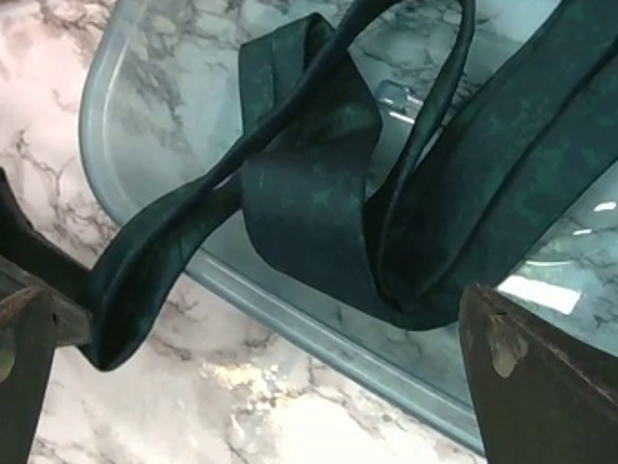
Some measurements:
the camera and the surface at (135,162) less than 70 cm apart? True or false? True.
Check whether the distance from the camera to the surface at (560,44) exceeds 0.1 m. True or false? True.
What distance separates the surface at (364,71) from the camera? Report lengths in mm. 401 mm.
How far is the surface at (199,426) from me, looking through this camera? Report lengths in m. 0.410 m.
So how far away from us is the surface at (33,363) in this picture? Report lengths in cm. 13.4 cm.
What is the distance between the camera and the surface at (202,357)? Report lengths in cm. 41.6 cm.
